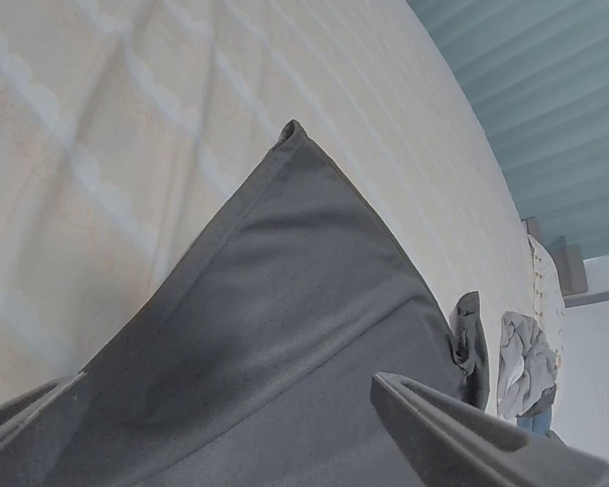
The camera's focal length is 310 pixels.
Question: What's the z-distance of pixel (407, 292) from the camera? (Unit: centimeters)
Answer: 33.3 centimeters.

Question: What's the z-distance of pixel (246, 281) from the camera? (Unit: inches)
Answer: 7.5 inches.

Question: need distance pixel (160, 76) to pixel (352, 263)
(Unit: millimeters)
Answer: 213 millimeters.

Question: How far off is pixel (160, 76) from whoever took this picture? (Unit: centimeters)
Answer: 17.3 centimeters.

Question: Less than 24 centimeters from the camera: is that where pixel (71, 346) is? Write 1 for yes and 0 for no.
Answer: 1

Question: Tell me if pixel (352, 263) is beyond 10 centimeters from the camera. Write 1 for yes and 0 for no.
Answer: 1

